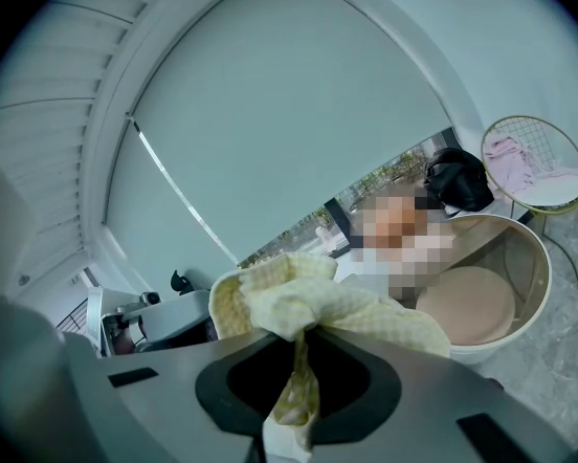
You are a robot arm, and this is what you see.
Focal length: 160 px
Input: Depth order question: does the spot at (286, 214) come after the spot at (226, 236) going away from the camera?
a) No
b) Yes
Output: a)
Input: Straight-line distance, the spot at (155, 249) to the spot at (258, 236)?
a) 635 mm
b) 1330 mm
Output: b)
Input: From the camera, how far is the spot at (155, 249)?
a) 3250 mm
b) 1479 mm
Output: b)
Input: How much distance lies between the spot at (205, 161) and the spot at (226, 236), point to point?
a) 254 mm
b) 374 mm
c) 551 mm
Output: c)
